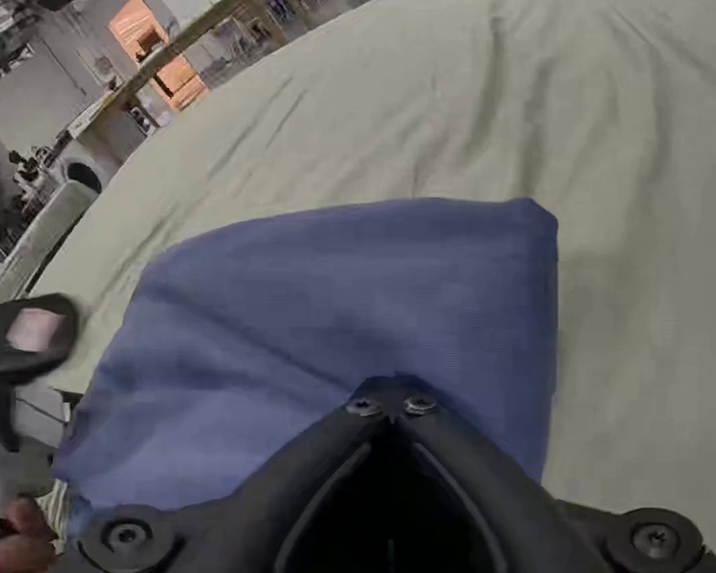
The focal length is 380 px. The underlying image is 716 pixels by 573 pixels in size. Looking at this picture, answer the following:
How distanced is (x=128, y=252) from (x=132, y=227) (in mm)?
93

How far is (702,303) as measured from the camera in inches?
3.82

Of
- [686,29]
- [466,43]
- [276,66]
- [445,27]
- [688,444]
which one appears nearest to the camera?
[688,444]

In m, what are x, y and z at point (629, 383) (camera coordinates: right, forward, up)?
(0.088, 0.104, -0.036)

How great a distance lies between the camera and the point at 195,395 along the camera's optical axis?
0.545 ft

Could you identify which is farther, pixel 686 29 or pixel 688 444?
pixel 686 29

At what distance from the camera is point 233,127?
1.873ft

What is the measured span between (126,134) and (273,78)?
2.58 meters

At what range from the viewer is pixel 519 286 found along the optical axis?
0.12 meters

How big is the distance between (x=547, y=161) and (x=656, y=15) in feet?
0.65

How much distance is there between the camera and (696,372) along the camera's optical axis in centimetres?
9.0

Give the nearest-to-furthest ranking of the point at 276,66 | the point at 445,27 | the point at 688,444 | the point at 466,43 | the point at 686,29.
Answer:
the point at 688,444
the point at 686,29
the point at 466,43
the point at 445,27
the point at 276,66

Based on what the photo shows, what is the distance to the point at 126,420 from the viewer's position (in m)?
0.18

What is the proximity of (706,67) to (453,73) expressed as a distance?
205mm

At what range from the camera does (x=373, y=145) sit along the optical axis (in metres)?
0.28

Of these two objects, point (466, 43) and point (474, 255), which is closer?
point (474, 255)

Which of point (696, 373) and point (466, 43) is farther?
point (466, 43)

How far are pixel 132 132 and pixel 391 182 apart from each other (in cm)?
317.5

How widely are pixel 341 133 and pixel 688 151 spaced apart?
0.27m

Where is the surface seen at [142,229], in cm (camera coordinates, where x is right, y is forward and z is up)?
(-30.9, 49.2, 7.0)

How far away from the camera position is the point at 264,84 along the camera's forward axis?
0.68 meters

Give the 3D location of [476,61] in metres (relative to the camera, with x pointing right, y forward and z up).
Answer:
(0.100, 0.278, 0.190)

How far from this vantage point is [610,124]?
163 millimetres
